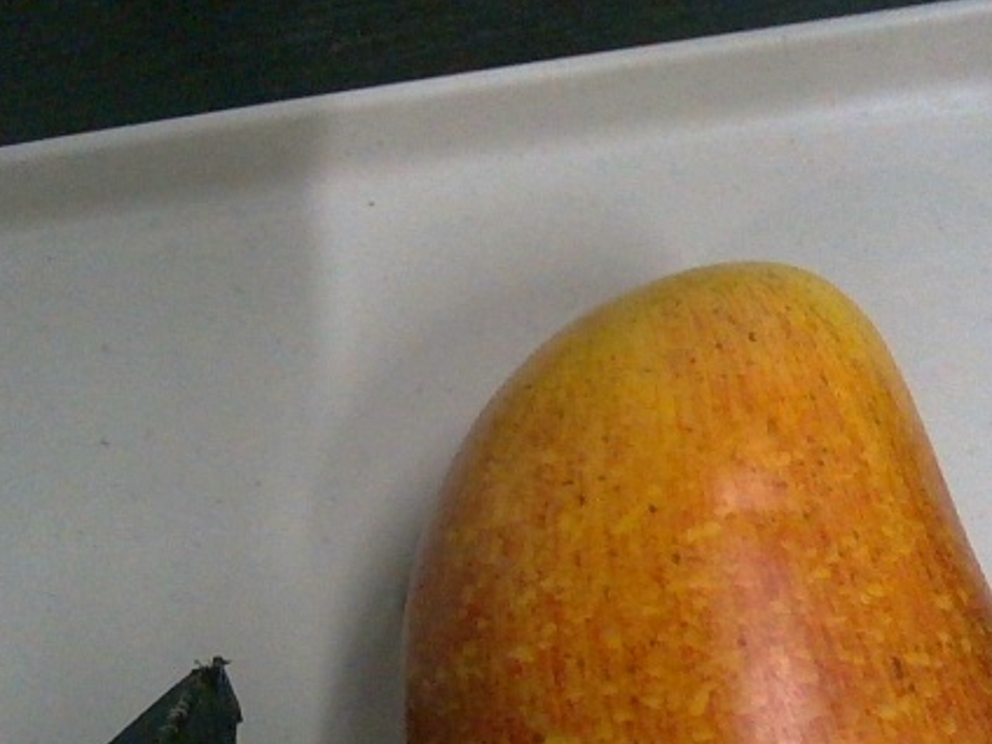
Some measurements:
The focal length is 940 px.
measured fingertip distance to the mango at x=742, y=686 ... 4 cm
